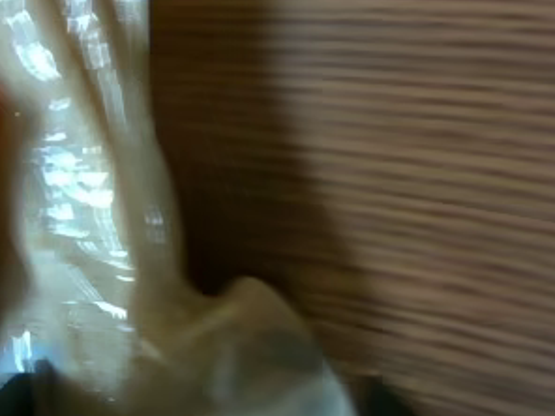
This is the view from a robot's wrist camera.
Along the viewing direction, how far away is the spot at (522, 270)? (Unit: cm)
Roughly 11.2 cm
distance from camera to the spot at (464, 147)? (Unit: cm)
Roughly 10.9 cm
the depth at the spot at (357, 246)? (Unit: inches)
Roughly 4.7 in
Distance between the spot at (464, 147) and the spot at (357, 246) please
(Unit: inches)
Roughly 1.0 in
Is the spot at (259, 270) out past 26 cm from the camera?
No
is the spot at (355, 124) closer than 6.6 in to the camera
Yes
